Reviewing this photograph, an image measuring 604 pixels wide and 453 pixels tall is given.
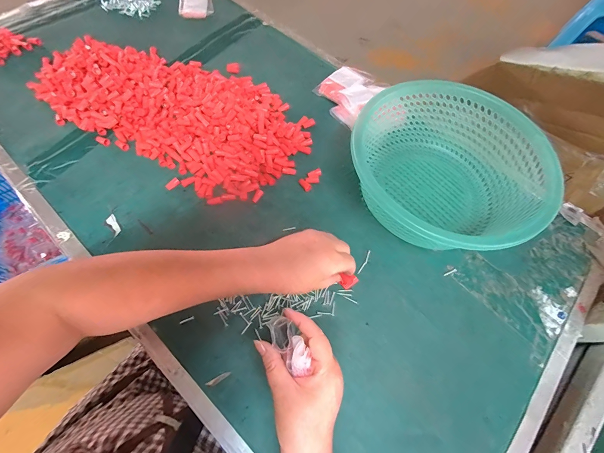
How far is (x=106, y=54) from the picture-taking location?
1.766 feet

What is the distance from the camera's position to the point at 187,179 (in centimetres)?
47.0

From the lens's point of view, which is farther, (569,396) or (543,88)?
(543,88)

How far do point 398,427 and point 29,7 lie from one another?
3.604 feet

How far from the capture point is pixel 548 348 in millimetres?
385

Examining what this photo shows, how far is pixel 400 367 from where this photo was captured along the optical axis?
14.40 inches

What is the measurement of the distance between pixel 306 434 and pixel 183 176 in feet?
1.306

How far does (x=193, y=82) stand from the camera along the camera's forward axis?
0.539 meters

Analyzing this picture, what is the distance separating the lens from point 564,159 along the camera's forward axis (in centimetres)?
79.1

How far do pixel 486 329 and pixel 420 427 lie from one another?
15.5cm

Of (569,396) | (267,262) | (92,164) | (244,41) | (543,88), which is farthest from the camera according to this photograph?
(543,88)

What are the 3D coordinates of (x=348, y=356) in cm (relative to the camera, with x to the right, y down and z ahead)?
(6.0, 16.6, 37.2)

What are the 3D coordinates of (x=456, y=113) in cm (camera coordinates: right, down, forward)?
(25.4, -18.6, 47.6)

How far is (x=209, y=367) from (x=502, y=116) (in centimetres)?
54.5

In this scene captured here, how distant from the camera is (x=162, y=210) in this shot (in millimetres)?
449

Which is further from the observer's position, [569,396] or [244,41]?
[244,41]

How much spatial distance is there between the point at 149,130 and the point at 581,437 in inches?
28.75

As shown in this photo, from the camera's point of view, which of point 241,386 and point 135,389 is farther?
point 135,389

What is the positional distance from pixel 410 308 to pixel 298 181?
0.253 metres

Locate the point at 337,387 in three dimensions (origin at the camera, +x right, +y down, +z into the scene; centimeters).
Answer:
(3.3, 14.9, 26.9)

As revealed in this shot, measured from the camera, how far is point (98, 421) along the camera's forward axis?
0.370 metres

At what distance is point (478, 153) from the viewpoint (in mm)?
490

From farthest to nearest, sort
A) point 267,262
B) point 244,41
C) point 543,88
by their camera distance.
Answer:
point 543,88 → point 244,41 → point 267,262
